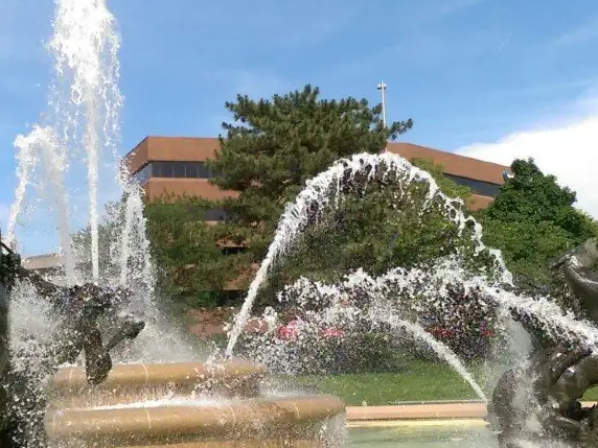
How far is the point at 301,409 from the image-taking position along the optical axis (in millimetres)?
7801

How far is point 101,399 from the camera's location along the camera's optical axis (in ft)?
25.3

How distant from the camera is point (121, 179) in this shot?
16.1m

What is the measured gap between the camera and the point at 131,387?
7.83 meters

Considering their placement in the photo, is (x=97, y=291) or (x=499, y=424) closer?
(x=97, y=291)

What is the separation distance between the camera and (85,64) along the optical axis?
15.7 meters

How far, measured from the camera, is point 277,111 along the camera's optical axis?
33.9m

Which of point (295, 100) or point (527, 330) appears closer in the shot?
point (527, 330)

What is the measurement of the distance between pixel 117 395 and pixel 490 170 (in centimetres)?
7290

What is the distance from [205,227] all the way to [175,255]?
6.59ft

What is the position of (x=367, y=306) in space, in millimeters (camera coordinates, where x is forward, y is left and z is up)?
(28802, -2204, -2663)

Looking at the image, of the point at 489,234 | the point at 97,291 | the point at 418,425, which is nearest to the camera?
the point at 97,291

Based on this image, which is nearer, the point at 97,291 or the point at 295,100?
the point at 97,291

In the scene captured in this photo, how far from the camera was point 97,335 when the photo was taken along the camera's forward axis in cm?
562

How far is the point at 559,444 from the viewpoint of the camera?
27.4 feet

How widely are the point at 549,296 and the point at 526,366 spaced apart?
0.72 m

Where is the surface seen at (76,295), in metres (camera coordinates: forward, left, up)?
(5.42, 1.36, -0.43)

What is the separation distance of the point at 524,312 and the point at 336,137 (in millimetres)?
25221

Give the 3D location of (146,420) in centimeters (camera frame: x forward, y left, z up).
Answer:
(688, 118, -153)

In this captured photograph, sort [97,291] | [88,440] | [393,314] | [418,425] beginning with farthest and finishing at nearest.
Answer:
[393,314], [418,425], [88,440], [97,291]

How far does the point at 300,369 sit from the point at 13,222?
1525cm

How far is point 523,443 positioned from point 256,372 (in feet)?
8.56

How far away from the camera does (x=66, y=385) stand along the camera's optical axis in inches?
298
